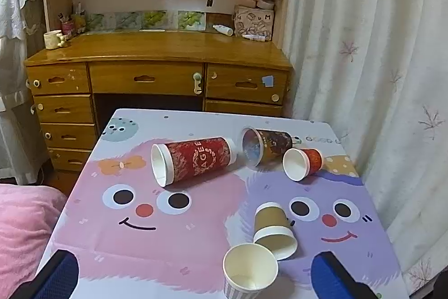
If the robot shifts sideways to the camera's left, does it go away from or toward the small red-and-white cup @ (299,162)?
away from
Were the small red-and-white cup @ (299,162) exchanged with an item placed at the very middle of the picture, in which direction, right or left, would the item be carried?
right
